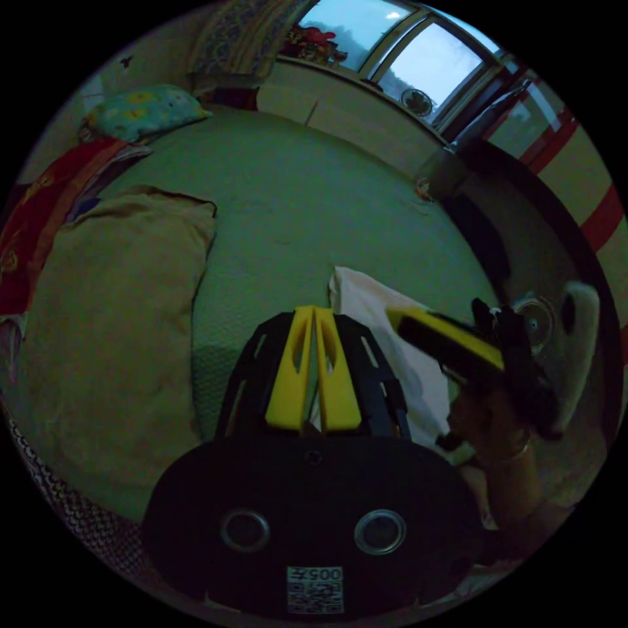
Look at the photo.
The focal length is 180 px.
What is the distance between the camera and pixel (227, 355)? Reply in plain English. Approximately 23.5 centimeters.
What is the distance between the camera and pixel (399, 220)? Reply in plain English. Approximately 63.4 centimeters.
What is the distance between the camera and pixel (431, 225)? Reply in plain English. Approximately 82.6 centimeters.
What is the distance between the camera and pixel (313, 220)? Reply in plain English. Approximately 40.5 centimeters.
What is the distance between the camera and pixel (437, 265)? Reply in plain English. Approximately 60.7 centimeters.
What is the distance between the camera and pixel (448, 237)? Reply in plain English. Approximately 88.5 centimeters.
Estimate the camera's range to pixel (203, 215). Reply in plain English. 24.2 centimeters, roughly.
